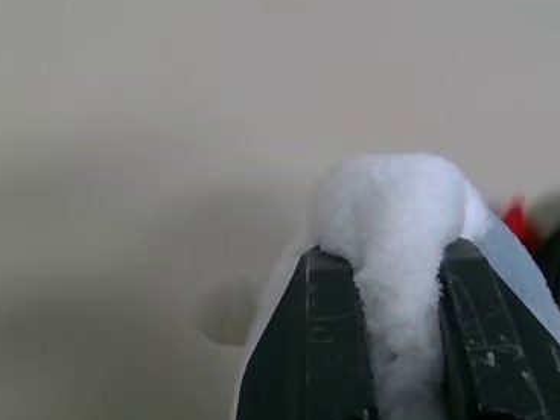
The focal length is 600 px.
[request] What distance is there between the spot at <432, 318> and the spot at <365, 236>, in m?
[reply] 0.015m.
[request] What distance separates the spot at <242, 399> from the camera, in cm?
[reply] 6.5cm.
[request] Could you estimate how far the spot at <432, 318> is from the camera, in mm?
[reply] 74mm.
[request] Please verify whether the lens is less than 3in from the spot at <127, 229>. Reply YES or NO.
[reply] NO.
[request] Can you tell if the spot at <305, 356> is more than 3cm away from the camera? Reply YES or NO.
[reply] YES.
